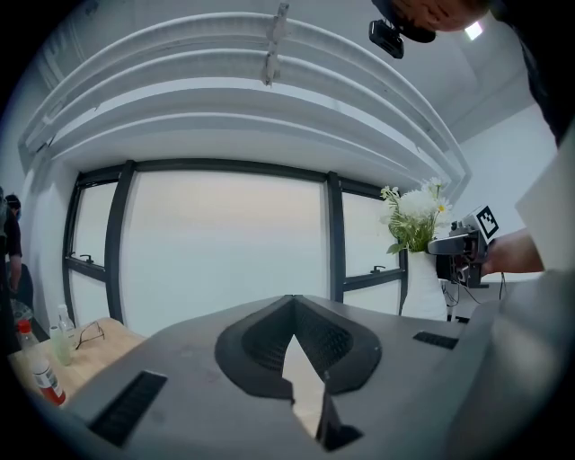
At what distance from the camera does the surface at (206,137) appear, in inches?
about 23.9 in
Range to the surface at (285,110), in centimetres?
about 67.3 cm
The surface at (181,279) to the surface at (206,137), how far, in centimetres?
about 85.2 cm
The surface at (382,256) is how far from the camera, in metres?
about 1.100 m
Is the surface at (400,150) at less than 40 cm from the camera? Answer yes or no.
no
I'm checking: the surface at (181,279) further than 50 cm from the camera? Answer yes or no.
yes
